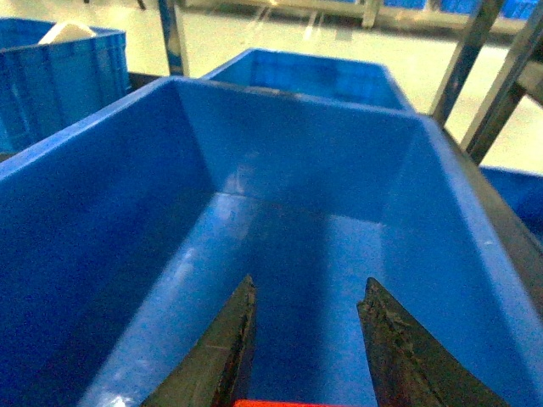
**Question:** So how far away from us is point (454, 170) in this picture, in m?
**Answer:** 0.311 m

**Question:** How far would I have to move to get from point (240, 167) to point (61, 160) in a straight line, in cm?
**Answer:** 26.0 cm

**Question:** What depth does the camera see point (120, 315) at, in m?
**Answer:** 0.348 m

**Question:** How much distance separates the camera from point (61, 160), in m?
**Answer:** 0.278 m

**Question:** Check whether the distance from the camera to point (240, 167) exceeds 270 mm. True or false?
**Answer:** True

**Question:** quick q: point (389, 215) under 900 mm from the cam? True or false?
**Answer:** True

